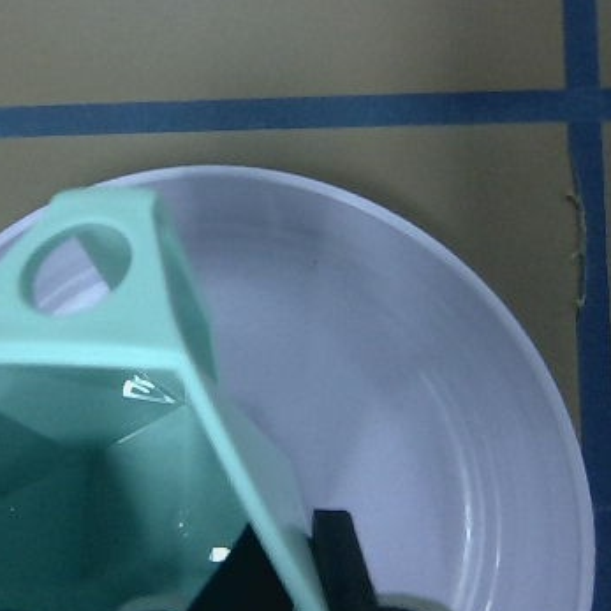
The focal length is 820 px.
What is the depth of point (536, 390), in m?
0.216
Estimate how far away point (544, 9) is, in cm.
24.4
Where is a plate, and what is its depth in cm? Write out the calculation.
Position in the image: (409, 402)
Endpoints: (284, 450), (494, 295)
Size in pixels = sqrt((494 - 284)**2 + (450 - 295)**2) = 261 px
Actual size ~ 7.4 cm
Depth = focal length * actual size / size in pixels = 820 * 7.4 / 261 = 23.2 cm
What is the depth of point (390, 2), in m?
0.248
